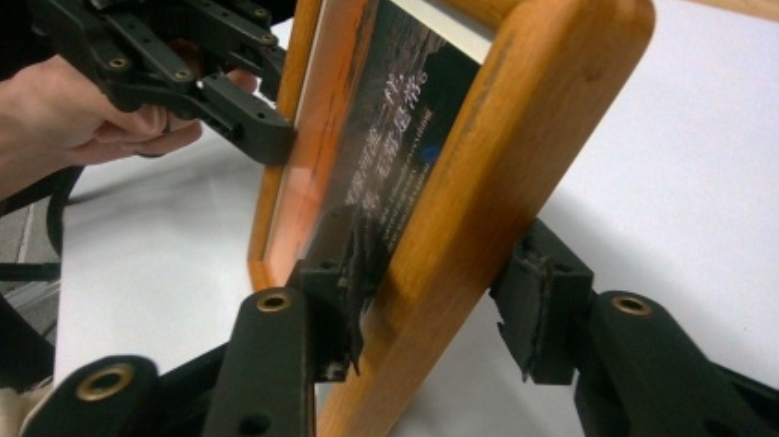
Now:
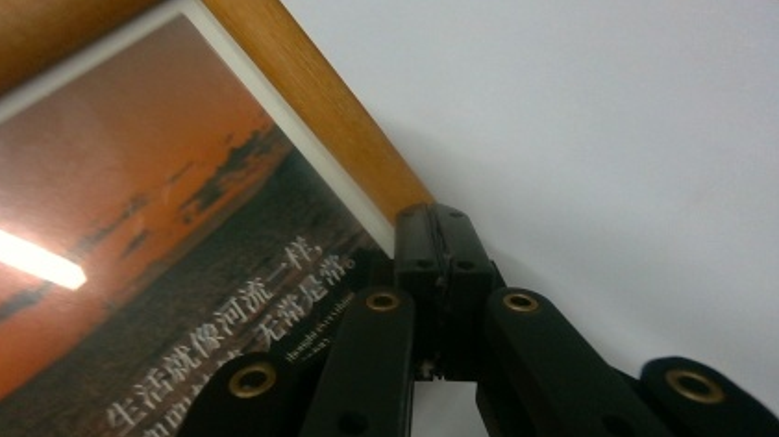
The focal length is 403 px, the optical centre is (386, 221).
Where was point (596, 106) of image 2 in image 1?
out of view
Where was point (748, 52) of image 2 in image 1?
out of view
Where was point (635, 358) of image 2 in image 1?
out of view
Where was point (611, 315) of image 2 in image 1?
out of view
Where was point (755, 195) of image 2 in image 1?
out of view
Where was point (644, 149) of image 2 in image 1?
out of view
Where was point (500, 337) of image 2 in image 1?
on the gripper
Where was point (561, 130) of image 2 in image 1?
out of view
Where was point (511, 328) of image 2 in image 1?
on the gripper
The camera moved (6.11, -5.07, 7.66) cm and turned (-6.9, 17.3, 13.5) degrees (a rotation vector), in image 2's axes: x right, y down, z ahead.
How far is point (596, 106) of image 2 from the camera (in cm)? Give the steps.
Same point in image 1: out of view, so can't triangulate
Depth: about 16.2 cm
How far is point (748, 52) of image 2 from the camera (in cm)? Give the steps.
Same point in image 1: out of view, so can't triangulate
Depth: about 16.7 cm
